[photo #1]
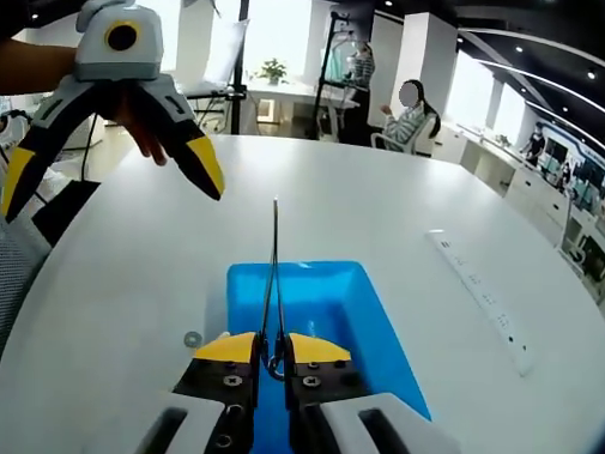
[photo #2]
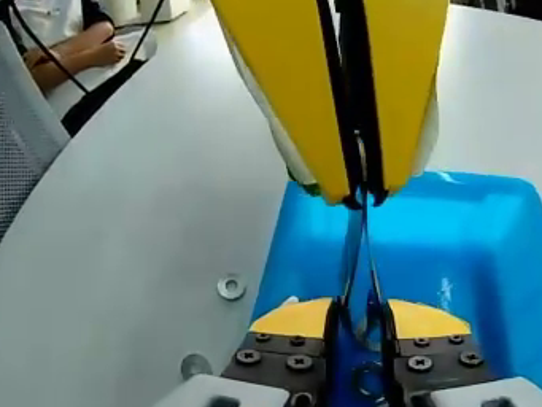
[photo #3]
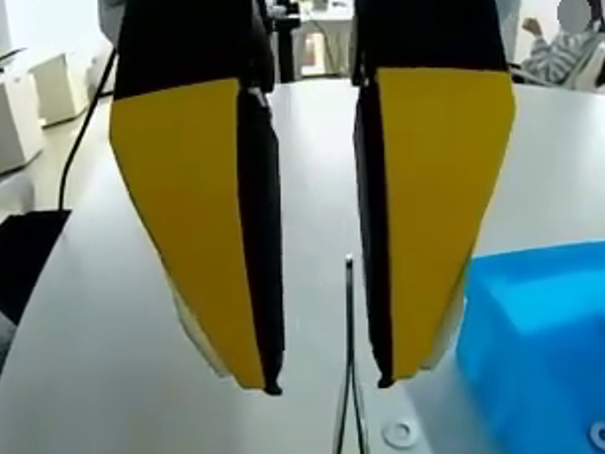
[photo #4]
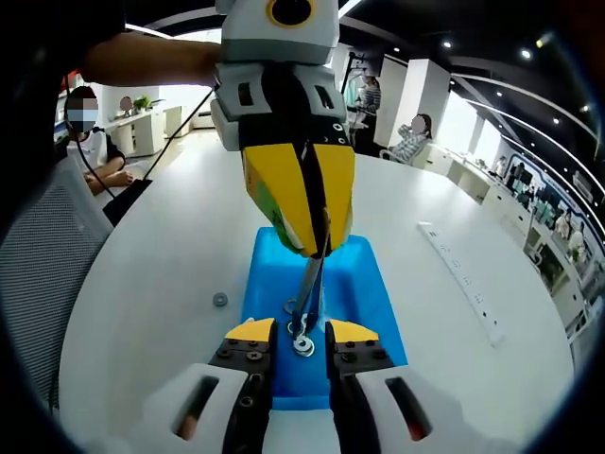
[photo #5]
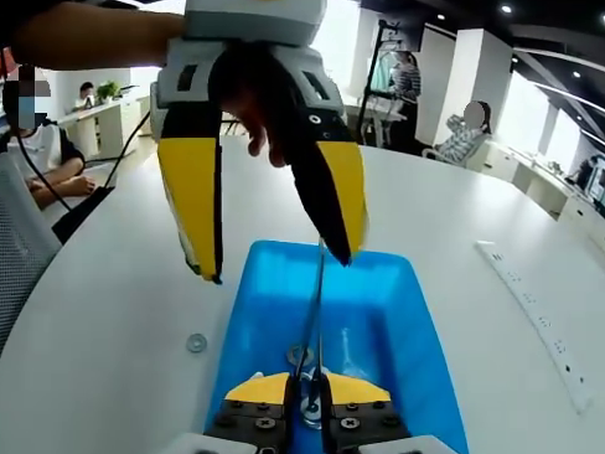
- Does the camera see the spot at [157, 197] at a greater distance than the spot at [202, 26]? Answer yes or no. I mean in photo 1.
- No.
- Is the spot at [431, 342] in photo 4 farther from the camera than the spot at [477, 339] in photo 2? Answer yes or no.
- Yes.
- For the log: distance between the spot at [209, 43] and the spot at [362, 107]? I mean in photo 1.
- 2.7 m.
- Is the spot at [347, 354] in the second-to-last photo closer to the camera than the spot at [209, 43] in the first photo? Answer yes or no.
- Yes.
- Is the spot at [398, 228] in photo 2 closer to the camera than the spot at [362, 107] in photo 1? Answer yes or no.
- Yes.
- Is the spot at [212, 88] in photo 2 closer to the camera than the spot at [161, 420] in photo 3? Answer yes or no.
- No.
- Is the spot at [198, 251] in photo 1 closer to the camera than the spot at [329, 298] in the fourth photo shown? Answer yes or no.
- No.
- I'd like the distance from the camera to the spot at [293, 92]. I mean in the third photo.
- 0.6 m.
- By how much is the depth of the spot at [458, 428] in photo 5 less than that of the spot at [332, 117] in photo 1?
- 2.0 m.
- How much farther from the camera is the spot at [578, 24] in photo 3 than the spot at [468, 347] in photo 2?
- 1.4 m.
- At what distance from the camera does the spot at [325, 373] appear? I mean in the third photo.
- 0.2 m.
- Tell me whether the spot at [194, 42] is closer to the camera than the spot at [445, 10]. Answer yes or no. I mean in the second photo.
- No.
